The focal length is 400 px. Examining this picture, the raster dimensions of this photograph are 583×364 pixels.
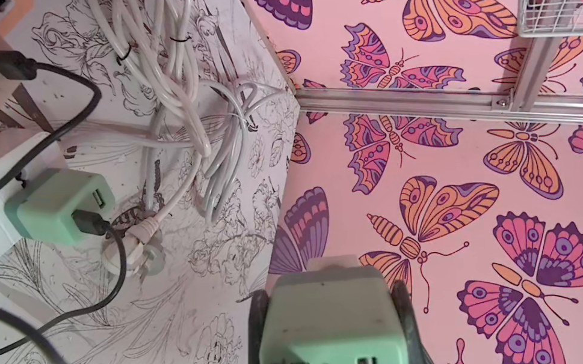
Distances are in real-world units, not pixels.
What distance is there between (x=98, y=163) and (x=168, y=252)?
0.14 m

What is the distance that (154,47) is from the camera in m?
0.37

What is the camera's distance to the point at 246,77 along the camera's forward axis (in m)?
0.58

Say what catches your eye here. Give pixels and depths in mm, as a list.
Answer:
- green adapter [336,336]: 113 mm

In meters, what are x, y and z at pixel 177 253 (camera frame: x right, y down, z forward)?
(-0.131, 0.075, 0.472)

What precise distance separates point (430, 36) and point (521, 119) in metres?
0.24

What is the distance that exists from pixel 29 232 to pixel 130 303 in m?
0.18

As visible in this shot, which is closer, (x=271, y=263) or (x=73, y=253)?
(x=73, y=253)

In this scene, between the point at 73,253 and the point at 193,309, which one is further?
the point at 193,309

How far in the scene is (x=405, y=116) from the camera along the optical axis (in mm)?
780

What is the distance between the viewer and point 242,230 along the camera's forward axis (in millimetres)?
617

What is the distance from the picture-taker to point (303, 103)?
827mm

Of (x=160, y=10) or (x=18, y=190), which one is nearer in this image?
(x=18, y=190)

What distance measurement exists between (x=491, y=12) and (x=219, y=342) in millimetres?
569

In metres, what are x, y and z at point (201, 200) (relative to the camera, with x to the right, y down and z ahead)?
(-0.110, 0.020, 0.501)

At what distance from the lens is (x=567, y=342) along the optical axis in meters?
0.60

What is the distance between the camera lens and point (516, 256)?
65.3cm

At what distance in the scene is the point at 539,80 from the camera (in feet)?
1.93
